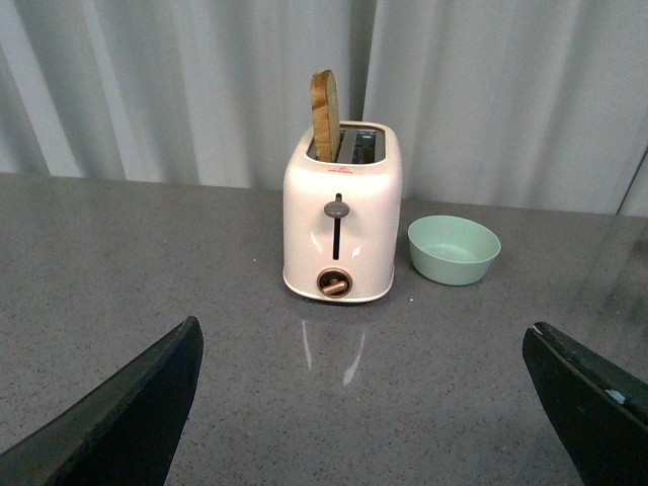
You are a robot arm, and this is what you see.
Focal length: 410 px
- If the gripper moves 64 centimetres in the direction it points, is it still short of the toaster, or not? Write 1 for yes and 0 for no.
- 0
